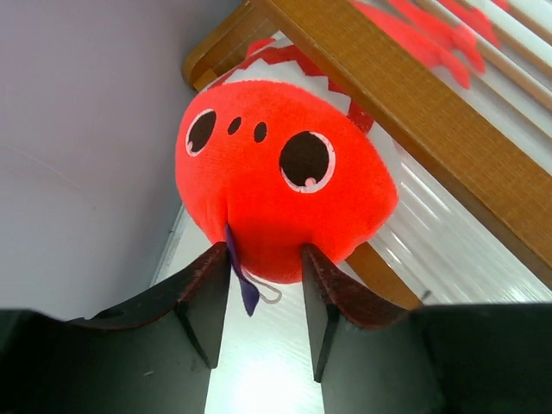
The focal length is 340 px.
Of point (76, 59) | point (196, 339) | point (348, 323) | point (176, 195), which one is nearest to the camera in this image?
point (348, 323)

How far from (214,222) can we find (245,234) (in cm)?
1.4

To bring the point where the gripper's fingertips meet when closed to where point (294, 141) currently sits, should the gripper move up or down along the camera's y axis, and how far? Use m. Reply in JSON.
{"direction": "up", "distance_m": 0.043}

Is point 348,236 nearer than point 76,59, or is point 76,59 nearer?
point 348,236

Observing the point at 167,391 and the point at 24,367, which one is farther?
the point at 167,391

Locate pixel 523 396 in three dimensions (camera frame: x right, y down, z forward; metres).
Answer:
(0.021, 0.016, 0.029)

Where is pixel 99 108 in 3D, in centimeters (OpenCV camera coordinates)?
(-10.9, -6.3, 20.4)

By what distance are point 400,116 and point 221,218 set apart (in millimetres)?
77

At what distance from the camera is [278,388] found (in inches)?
9.71

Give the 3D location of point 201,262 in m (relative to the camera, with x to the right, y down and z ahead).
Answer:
(-0.027, 0.017, 0.116)

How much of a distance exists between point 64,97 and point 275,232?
0.143 metres

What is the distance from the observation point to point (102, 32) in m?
0.188

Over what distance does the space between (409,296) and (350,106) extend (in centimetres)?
14.3

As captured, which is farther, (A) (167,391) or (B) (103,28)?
(B) (103,28)

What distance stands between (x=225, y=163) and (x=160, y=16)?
0.494 feet

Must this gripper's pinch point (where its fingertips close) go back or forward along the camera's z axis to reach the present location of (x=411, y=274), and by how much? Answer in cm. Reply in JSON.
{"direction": "forward", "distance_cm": 8.2}

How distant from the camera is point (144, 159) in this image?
0.847ft

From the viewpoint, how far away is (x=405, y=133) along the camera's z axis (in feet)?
0.319

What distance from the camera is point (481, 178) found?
0.091 metres

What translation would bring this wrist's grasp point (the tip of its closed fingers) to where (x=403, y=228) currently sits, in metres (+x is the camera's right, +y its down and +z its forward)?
(0.095, -0.005, 0.090)

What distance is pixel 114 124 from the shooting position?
21.9 cm

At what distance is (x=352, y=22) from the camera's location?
10.6cm

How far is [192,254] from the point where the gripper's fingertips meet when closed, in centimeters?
14.3

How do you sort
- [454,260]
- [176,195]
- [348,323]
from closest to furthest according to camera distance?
[348,323]
[454,260]
[176,195]

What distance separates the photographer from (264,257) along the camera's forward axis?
14.1 cm

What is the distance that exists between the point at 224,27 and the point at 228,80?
137 mm

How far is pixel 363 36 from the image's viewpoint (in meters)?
0.105
